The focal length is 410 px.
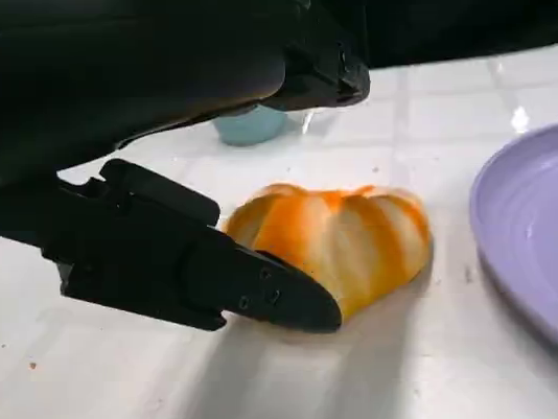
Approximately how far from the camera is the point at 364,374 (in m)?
0.170

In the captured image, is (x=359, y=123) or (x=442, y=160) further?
(x=359, y=123)

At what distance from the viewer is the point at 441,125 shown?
32.8cm

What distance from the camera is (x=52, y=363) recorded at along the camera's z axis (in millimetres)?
212

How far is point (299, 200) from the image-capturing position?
182 mm

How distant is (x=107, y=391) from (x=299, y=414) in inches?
3.60

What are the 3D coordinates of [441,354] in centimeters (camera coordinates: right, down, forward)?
(6.7, 6.0, 16.9)

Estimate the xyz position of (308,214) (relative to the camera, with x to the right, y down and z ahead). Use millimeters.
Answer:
(13, 2, 176)

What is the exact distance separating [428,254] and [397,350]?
6.2 cm

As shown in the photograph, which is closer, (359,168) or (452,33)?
(359,168)

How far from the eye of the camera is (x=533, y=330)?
6.64 inches

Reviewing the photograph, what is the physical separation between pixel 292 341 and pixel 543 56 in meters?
0.398

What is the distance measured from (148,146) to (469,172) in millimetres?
301

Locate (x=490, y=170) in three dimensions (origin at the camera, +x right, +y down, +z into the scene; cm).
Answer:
(11.4, -2.1, 21.8)

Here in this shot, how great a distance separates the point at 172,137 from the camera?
0.427 m

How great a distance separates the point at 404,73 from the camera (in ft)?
1.424

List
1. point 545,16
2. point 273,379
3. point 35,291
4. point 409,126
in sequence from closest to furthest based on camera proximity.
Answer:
point 273,379 < point 35,291 < point 409,126 < point 545,16

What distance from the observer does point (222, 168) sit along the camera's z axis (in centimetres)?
34.5

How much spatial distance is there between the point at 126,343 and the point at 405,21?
0.674 m

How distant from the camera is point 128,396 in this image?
18.7 centimetres

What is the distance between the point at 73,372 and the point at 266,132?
0.789 feet

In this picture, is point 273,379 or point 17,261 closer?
point 273,379

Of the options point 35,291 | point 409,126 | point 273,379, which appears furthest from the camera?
point 409,126
